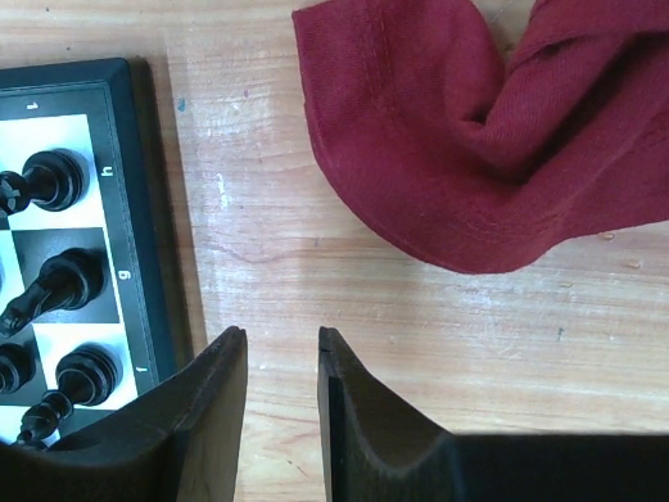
So how far away from us is the spot at pixel column 116, row 186 in this picture? Use mm. Roughly is fine. 158
Is the spot at pixel column 280, row 375 more in the foreground than the spot at pixel column 343, row 426? no
How far off is the spot at pixel column 148, row 55 from whoever took this picture? Use mm. Roughly is fine. 163
How far off is the spot at pixel column 116, row 186 from the spot at pixel column 148, row 55? Use mm. Roughly is fine. 41
